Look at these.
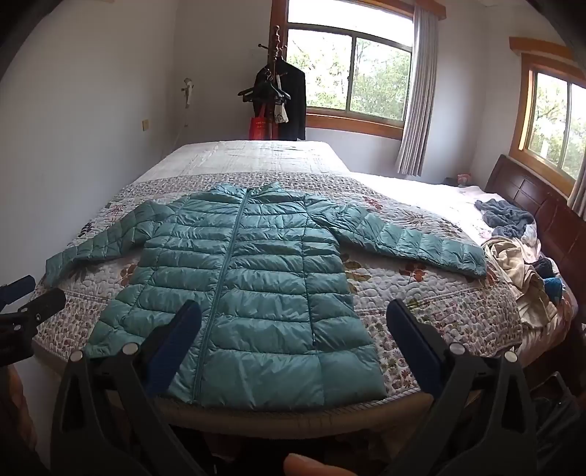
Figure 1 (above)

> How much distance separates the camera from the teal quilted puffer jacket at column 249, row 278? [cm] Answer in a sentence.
The teal quilted puffer jacket at column 249, row 278 is at a depth of 36.9 cm.
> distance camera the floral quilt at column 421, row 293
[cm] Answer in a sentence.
Seen from the camera, the floral quilt at column 421, row 293 lies at a depth of 38.6 cm.
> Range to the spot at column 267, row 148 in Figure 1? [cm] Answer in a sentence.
The spot at column 267, row 148 in Figure 1 lies at roughly 123.9 cm from the camera.
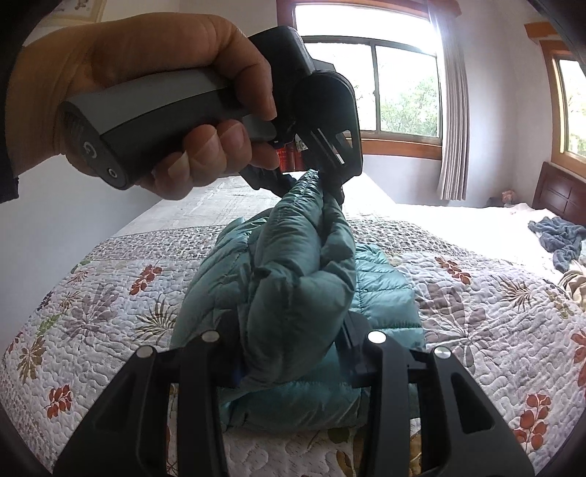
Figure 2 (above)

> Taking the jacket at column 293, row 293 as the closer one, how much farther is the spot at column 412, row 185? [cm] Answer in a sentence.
Along the optical axis, the spot at column 412, row 185 is offset behind the jacket at column 293, row 293 by 183.4 cm.
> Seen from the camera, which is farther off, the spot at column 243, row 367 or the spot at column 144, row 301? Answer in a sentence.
Of the two, the spot at column 243, row 367 and the spot at column 144, row 301, the farther is the spot at column 144, row 301.
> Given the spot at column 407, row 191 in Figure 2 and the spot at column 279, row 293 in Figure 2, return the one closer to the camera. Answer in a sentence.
Comparing the spot at column 407, row 191 in Figure 2 and the spot at column 279, row 293 in Figure 2, the smaller distance from the camera belongs to the spot at column 279, row 293 in Figure 2.
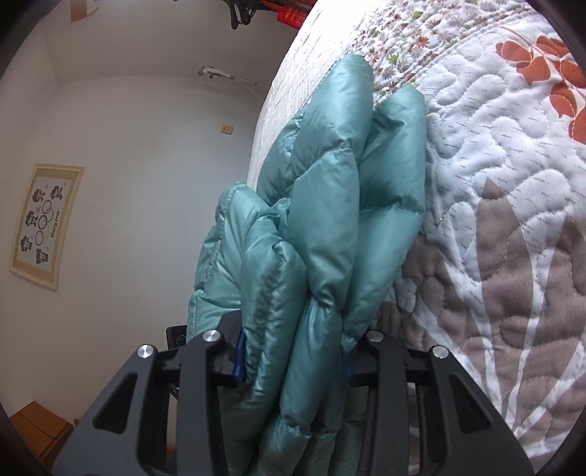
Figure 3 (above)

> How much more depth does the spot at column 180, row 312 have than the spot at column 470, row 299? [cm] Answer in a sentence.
The spot at column 180, row 312 sits deeper in the scene than the spot at column 470, row 299, by 113.4 cm.
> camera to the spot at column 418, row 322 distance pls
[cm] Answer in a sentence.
The camera's distance to the spot at column 418, row 322 comes out to 9.9 cm.
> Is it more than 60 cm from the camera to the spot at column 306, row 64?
no
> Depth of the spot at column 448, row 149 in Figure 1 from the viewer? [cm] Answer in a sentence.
Along the camera's viewing axis, the spot at column 448, row 149 in Figure 1 is 210.1 cm out.
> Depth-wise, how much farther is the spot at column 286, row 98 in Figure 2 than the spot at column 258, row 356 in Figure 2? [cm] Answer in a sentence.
The distance from the camera to the spot at column 286, row 98 in Figure 2 exceeds that to the spot at column 258, row 356 in Figure 2 by 4.2 cm.
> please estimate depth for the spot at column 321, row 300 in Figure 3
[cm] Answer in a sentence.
The spot at column 321, row 300 in Figure 3 appears at a camera distance of 7.8 cm.
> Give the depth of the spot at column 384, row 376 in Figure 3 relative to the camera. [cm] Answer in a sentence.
From where the picture was taken, the spot at column 384, row 376 in Figure 3 is about 6.0 cm away.
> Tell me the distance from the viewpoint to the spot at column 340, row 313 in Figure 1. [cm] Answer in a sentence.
The distance from the camera to the spot at column 340, row 313 in Figure 1 is 32.7 cm.
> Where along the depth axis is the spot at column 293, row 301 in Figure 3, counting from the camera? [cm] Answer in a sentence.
Measured from the camera, the spot at column 293, row 301 in Figure 3 is 8.2 cm away.
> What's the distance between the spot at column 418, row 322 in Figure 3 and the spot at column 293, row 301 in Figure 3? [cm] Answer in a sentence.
From the spot at column 418, row 322 in Figure 3 to the spot at column 293, row 301 in Figure 3 it is 6.9 cm.
